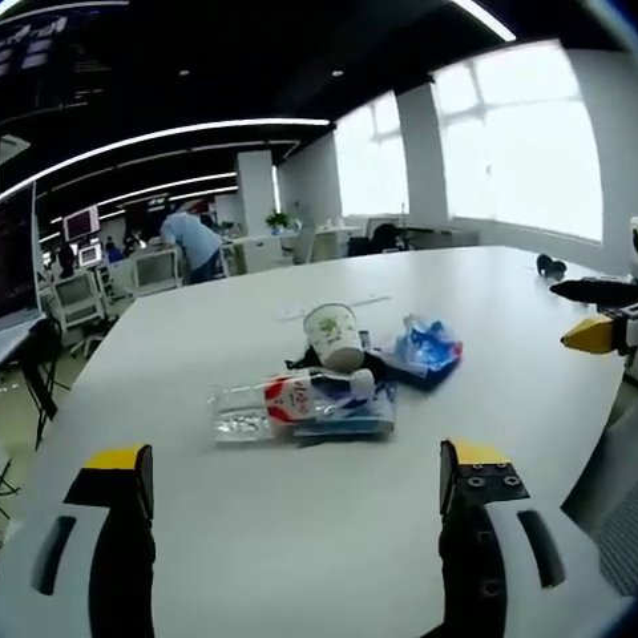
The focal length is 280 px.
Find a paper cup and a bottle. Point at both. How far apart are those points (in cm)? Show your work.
Paper cup: pixel (330, 326), depth ≈ 35.4 cm
Bottle: pixel (253, 412), depth ≈ 31.3 cm
Gap across the image ≈ 13.7 cm
Depth gap = 35.4 - 31.3 = 4.1 cm
Straight-line distance = √(gap across the image² + depth gap²) = √(13.7² + 4.1²) = 14.3 cm
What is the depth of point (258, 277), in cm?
106.4
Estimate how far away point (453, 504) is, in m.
0.066
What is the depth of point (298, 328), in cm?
55.0
